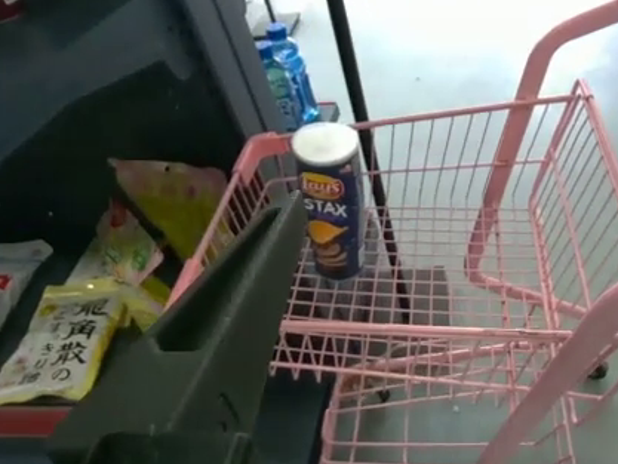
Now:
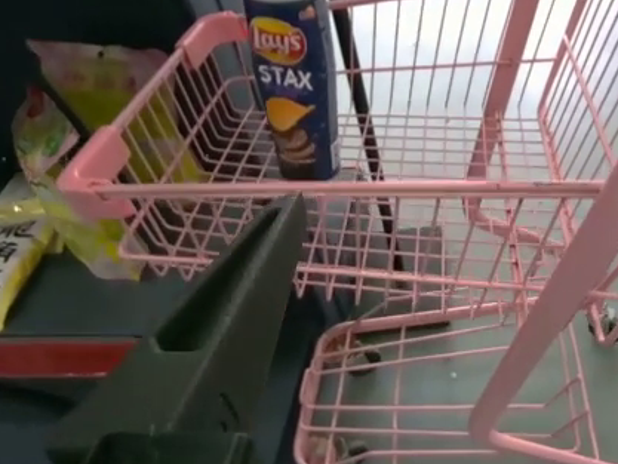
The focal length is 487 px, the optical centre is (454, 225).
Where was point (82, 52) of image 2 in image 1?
[152, 167]
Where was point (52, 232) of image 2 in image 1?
[122, 307]
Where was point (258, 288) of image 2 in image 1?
on the gripper
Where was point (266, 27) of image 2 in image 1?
[313, 179]
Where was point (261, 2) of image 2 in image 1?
[311, 165]
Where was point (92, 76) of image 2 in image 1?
[159, 185]
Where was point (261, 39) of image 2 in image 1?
[308, 185]
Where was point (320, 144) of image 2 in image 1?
[350, 252]
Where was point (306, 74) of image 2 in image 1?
[341, 206]
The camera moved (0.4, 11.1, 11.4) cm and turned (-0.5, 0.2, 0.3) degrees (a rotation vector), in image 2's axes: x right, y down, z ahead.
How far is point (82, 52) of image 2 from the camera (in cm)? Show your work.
Match in image 1: (152, 167)
Lens distortion: small
Corrected for the turn = (152, 167) rotated by (0.5, -0.2, -0.3) degrees = (149, 164)
Shift in y = 164 - 52 = 112 px
Pixels from centre = 164 - 225 = -61 px
Depth = (focal length * move down - pixels from centre * move ahead) / shift = (487 * 11.1 - (-61) * 11.4) / 112 = (5405.7 - (-695.4)) / 112 = 6101.1 / 112 = 54.5 cm
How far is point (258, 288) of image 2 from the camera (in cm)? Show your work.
Match in image 1: it moves with the camera, so can't triangulate
Estimated depth: about 9.8 cm
